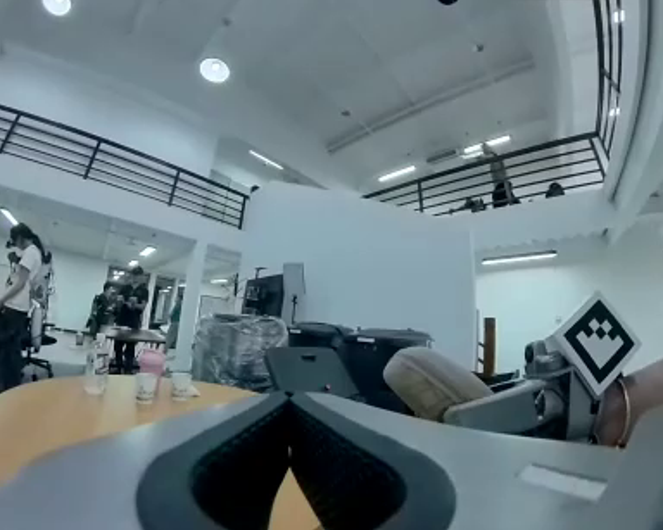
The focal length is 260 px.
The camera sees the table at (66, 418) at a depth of 1.3 feet.
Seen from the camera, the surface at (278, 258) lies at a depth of 12.7 feet.
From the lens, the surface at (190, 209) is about 14.7 feet away.
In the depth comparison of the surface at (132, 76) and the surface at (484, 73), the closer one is the surface at (132, 76).
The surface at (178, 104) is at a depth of 13.5 feet.
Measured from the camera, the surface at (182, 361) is 12.9 feet away.
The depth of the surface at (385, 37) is 13.0 feet.
